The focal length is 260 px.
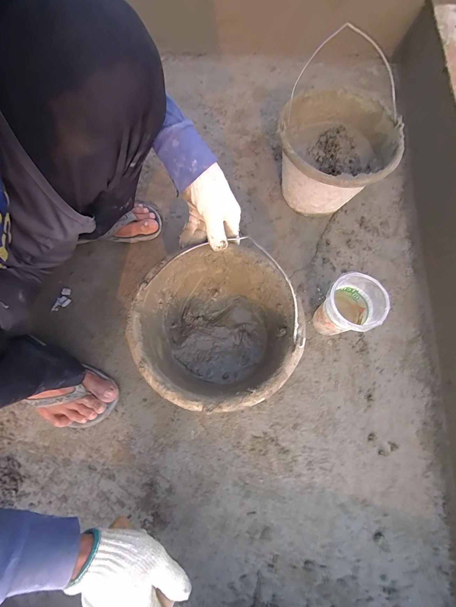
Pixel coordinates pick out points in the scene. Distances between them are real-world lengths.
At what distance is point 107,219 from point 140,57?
1.111 feet

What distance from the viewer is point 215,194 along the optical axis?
40.1cm

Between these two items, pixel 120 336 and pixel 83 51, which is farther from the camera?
pixel 120 336

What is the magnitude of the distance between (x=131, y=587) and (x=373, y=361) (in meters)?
0.51

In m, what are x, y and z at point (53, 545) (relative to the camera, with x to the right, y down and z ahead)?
(-0.196, 0.274, 0.298)

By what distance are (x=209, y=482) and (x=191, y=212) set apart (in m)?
0.47

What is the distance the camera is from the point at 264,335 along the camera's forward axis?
0.50 meters

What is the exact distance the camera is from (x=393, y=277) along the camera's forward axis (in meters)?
0.60

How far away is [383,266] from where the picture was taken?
611 millimetres

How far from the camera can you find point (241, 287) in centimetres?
49.9

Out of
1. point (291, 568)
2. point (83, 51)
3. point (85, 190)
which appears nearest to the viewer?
point (83, 51)

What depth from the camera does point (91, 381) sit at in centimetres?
48.8

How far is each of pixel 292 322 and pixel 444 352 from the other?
1.185ft

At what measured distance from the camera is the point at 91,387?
48.5cm

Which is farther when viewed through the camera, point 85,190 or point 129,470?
point 129,470

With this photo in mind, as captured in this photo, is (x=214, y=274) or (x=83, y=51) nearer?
(x=83, y=51)

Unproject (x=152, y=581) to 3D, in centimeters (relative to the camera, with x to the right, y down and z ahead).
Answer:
(-9.2, 34.1, 32.4)

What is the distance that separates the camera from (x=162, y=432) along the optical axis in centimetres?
48.9

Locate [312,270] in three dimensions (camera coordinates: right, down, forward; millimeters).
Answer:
(195, -76, 605)

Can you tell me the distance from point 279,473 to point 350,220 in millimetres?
579

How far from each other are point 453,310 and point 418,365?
13.1 centimetres

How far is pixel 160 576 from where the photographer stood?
330 mm

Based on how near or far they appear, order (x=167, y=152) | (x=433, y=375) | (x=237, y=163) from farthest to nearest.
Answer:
(x=237, y=163) → (x=433, y=375) → (x=167, y=152)
